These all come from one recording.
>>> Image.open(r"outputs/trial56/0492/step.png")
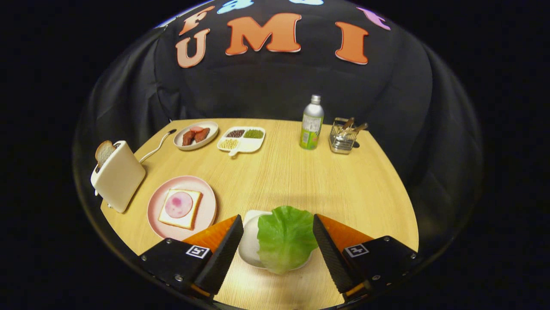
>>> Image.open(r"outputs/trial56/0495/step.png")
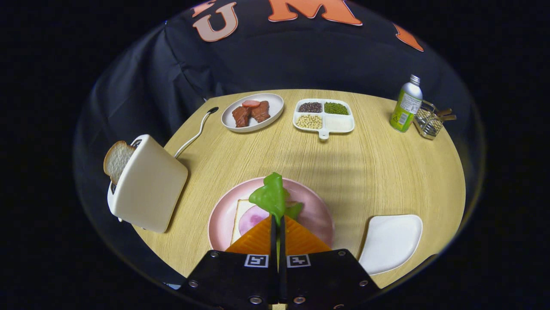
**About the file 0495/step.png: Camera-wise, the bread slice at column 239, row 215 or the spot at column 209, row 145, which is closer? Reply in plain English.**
Pretty sure it's the bread slice at column 239, row 215.

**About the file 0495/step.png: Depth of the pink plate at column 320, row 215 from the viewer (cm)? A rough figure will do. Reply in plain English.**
Somewhere near 19 centimetres.

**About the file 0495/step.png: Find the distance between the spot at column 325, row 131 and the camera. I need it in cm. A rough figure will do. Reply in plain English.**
I'd estimate 30 centimetres.

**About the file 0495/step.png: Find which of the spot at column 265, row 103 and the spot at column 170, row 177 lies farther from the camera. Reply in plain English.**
the spot at column 265, row 103

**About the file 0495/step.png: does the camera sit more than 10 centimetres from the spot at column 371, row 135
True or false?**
True

